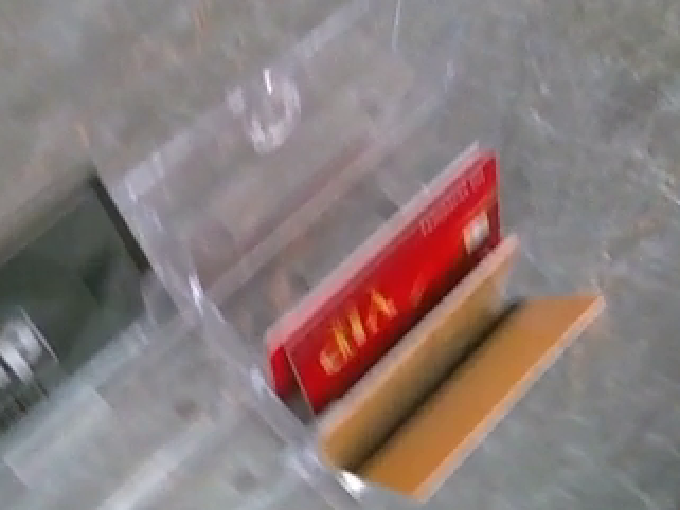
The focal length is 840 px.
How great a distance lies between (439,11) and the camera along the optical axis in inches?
13.86

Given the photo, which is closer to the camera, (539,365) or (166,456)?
(539,365)

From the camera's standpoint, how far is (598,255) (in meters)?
0.321

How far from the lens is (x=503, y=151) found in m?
0.332

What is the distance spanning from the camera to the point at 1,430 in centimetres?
18.9

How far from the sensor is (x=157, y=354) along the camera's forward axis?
0.915ft

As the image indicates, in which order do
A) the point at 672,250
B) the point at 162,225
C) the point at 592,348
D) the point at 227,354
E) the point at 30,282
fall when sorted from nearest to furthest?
the point at 30,282, the point at 162,225, the point at 227,354, the point at 592,348, the point at 672,250

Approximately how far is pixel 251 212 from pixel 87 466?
10.0cm

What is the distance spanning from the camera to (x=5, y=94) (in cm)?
30.7

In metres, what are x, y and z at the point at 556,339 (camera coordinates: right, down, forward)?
(0.062, 0.025, 0.247)

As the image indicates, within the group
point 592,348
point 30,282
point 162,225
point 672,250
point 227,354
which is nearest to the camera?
point 30,282

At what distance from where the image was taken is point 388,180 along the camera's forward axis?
1.045 feet

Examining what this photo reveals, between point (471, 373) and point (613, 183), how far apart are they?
0.371 ft

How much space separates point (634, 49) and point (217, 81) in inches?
6.84

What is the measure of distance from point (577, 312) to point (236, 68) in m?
0.160

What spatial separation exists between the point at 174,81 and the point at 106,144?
0.038 m

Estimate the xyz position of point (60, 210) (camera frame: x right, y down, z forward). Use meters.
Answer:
(-0.060, -0.010, 0.175)

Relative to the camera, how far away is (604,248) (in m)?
0.323

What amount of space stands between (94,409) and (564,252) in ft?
0.590

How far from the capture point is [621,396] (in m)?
0.302

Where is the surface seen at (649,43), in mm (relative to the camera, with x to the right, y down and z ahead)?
(127, -88, 362)

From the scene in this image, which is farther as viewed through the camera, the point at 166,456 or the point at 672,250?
the point at 672,250

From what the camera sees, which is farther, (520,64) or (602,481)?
(520,64)
